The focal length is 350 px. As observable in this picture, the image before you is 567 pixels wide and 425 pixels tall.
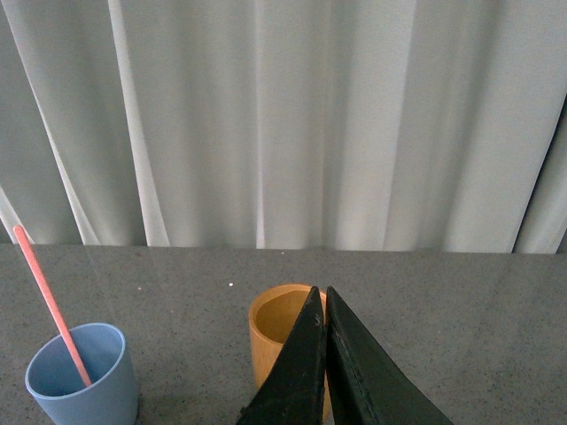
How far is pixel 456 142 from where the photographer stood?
546mm

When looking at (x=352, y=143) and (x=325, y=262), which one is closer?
(x=352, y=143)

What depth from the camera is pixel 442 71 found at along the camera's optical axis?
0.478 meters

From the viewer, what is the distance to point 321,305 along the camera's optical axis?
89 millimetres

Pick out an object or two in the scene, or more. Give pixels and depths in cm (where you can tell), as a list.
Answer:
- holder (275, 341)
- cup (97, 403): 28.9 cm

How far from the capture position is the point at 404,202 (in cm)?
57.5

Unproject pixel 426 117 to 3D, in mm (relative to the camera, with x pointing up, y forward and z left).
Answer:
(143, 504, -204)

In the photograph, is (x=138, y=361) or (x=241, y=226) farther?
(x=241, y=226)

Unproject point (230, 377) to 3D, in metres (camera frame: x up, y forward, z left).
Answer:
(-0.186, 0.405, 0.062)

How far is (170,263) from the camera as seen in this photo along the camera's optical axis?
0.601 meters

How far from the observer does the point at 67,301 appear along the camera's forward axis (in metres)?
0.523

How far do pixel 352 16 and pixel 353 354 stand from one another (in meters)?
0.488

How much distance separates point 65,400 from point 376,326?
35.8cm

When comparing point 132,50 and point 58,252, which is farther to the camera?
point 58,252

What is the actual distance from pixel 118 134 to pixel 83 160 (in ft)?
0.223

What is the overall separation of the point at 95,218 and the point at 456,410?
0.607 meters

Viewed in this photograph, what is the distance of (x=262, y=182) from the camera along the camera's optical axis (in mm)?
561

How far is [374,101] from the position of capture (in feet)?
1.622
